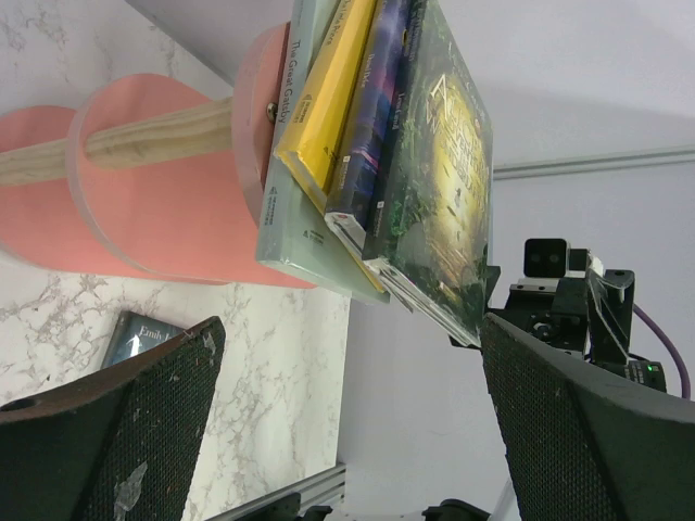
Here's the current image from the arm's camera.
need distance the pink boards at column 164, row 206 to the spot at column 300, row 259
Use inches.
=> ~8in.
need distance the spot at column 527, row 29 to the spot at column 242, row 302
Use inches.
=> ~24in.
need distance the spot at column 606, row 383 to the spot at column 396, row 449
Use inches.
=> ~40in.
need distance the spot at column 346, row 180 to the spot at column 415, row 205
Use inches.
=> ~2in.
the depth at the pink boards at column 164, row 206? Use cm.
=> ~37cm.
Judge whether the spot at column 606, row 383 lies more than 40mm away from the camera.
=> Yes.
